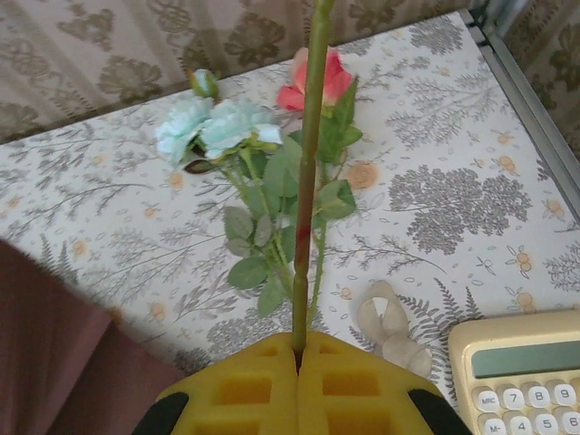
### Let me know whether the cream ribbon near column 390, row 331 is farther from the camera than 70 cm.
No.

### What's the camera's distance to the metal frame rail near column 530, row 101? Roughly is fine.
Somewhere near 37 cm.

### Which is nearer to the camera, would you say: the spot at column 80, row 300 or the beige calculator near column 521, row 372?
The beige calculator near column 521, row 372, I think.

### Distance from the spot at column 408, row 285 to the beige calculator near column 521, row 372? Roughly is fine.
That's roughly 11 cm.

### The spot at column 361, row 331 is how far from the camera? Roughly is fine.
Looks like 31 cm.

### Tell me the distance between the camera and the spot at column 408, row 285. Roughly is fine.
32 cm.

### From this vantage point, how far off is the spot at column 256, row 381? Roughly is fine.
The depth is 7 cm.

